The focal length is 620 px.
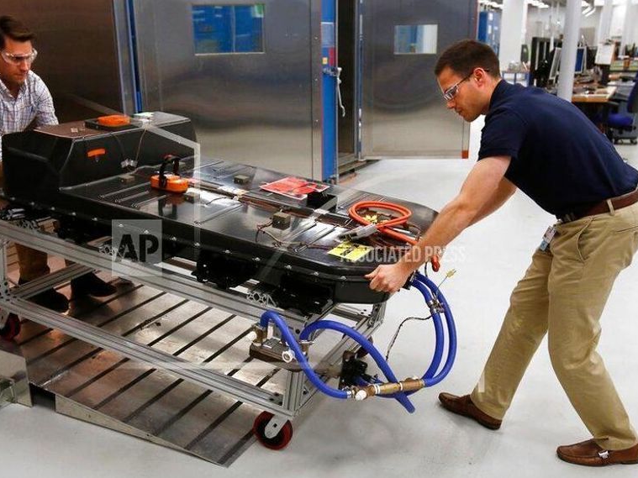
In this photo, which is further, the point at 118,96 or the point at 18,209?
the point at 118,96

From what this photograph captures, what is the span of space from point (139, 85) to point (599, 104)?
598cm

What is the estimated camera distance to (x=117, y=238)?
213 cm

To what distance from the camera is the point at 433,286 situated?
2.06 m

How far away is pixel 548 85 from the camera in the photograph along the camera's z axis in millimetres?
7013

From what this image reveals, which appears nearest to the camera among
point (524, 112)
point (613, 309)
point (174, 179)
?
point (524, 112)

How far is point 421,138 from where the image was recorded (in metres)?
6.02

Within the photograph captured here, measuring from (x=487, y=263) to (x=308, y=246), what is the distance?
2327 mm

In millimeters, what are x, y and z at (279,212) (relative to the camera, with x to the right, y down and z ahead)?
(-132, -87, 2051)

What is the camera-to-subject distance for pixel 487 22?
26.6 feet

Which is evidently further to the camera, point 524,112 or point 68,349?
point 68,349

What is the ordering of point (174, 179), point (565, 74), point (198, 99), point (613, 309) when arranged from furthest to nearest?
point (565, 74) → point (198, 99) → point (613, 309) → point (174, 179)

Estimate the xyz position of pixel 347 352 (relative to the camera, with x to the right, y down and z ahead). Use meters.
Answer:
(0.10, 0.39, 2.12)

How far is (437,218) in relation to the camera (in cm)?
182

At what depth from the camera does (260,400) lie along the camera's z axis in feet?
6.74

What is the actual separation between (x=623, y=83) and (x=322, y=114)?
639cm

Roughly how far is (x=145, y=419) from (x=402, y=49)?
177 inches

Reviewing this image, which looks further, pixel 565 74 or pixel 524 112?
pixel 565 74

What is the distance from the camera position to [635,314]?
10.7 ft

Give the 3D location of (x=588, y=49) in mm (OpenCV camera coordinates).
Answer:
(3826, -2688, 8981)

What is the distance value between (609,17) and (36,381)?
50.3ft

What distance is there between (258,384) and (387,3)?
14.2 feet

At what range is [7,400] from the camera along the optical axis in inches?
93.7
